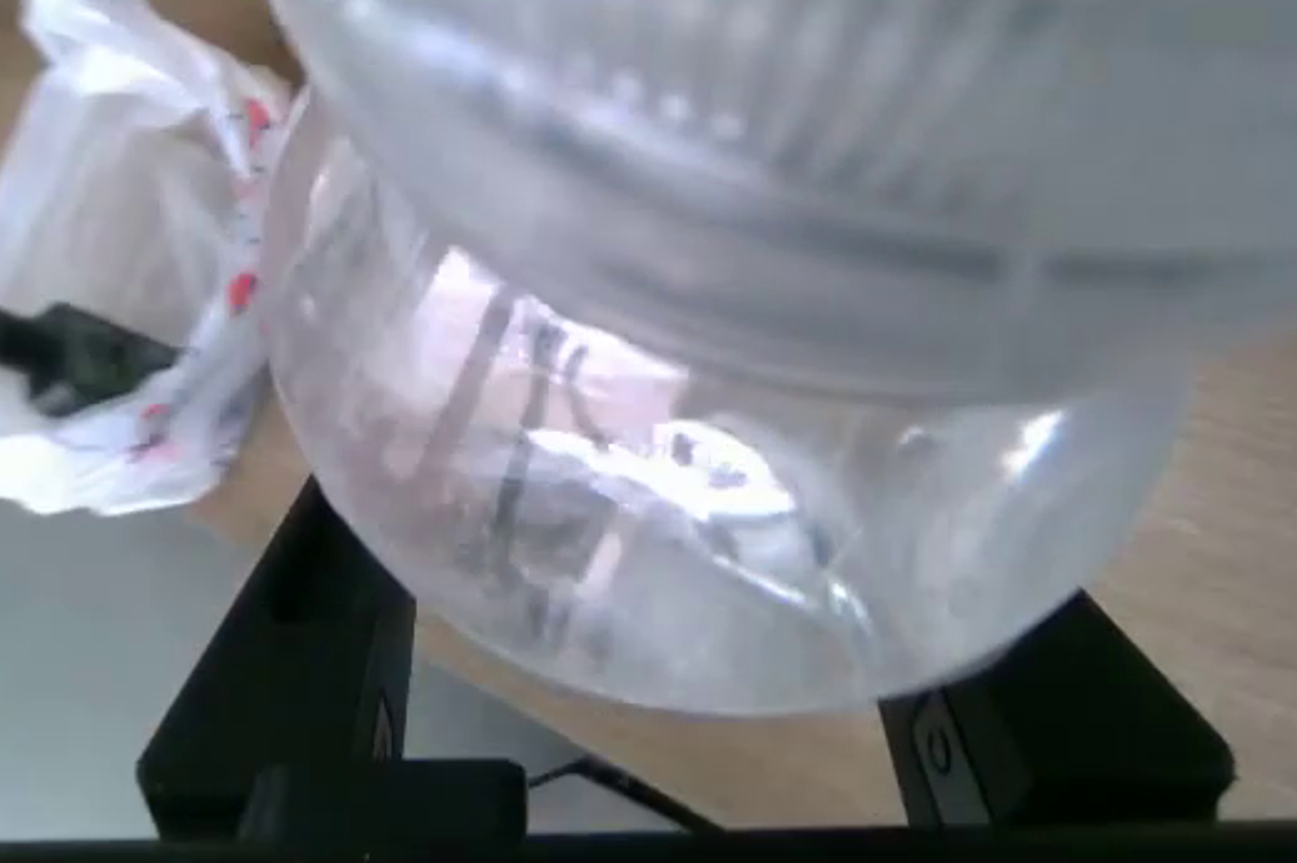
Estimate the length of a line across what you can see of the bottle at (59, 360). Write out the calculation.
True size ≈ 6.1 cm
Opposite edges: (39, 409), (81, 310)
Apparent size = √((81 - 39)² + (409 - 310)²) = 108 px
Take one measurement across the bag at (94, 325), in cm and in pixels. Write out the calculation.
True size ≈ 30.1 cm
Opposite edges: (31, 510), (193, 38)
Apparent size = √((193 - 31)² + (510 - 38)²) = 499 px
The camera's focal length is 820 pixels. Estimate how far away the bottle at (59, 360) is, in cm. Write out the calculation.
Distance = focal length · true size / apparent size = 820 · 6.1 / 108 = 46.3 cm
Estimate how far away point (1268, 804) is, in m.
0.26
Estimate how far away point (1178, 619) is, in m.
0.29
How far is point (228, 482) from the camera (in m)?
0.51
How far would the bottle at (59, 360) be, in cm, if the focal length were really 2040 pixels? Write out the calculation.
Distance = focal length · true size / apparent size = 2040 · 6.1 / 108 = 115.2 cm
